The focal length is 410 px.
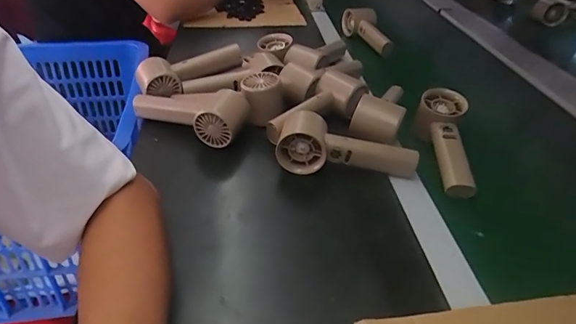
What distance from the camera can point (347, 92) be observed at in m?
0.56

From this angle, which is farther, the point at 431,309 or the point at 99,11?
the point at 99,11

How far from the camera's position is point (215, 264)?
0.37m

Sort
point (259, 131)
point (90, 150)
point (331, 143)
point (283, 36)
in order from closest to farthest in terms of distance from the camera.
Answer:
point (90, 150)
point (331, 143)
point (259, 131)
point (283, 36)

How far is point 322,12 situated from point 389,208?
2.157 feet

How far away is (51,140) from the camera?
0.26m

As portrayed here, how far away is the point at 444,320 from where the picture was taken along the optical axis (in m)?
0.33

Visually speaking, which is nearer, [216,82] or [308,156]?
[308,156]

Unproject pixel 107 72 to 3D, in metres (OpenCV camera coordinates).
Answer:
(-0.359, -0.178, 0.789)

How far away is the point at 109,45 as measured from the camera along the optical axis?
30.50 inches

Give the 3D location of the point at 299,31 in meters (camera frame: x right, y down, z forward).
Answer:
(0.026, -0.289, 0.897)

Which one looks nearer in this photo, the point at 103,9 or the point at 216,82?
the point at 216,82

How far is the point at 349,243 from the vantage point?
1.306ft

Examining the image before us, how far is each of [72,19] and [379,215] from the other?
79.1cm

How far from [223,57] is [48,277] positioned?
40.9 cm

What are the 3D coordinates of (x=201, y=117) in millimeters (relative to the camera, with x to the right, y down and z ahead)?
(-106, -55, 491)

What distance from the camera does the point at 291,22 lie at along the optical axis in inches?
36.46

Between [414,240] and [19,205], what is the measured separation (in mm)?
332

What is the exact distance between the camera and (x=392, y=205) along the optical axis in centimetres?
44.1

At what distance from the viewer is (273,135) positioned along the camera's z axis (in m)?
0.51

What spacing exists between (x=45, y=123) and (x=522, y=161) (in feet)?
2.34

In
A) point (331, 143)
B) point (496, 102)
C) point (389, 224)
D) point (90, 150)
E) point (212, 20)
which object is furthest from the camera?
point (212, 20)

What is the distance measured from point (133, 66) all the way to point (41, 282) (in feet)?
1.38
